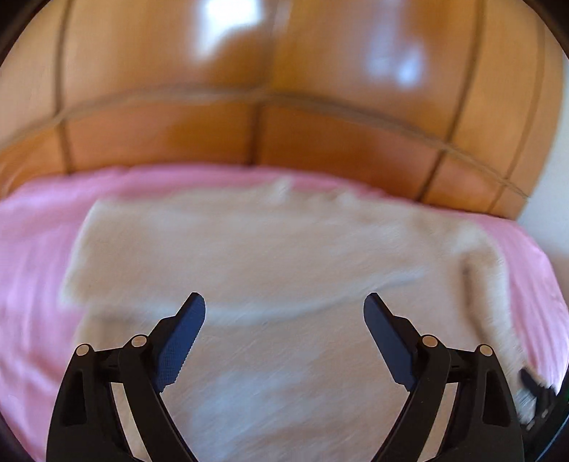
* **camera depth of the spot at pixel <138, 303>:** 13.0 centimeters
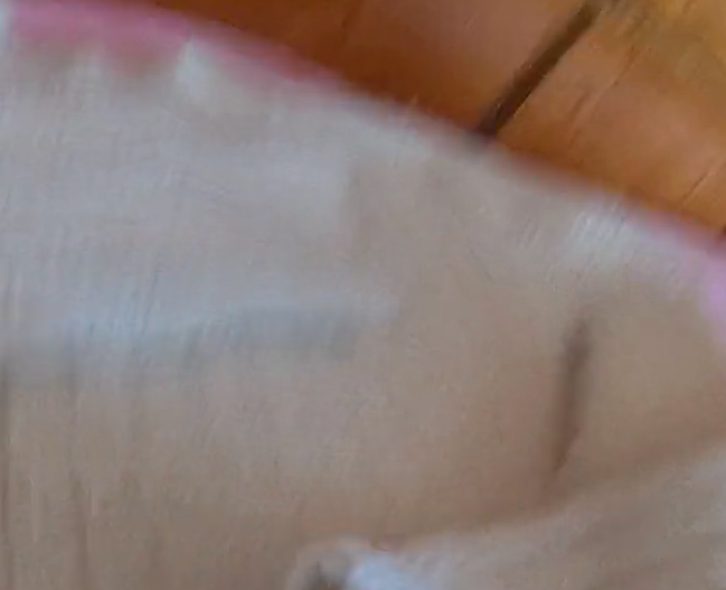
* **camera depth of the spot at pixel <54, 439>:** 14.8 centimeters
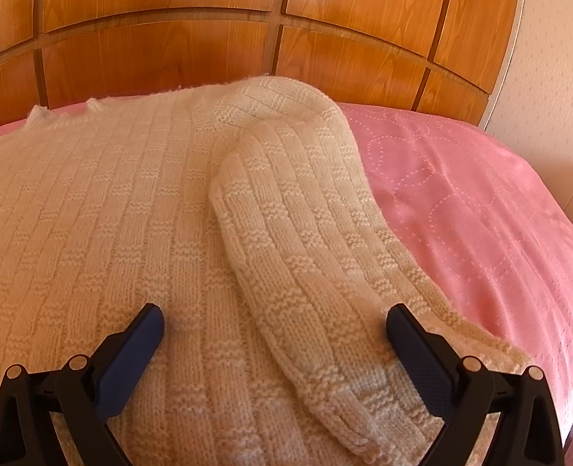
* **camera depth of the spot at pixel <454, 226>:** 21.4 centimeters
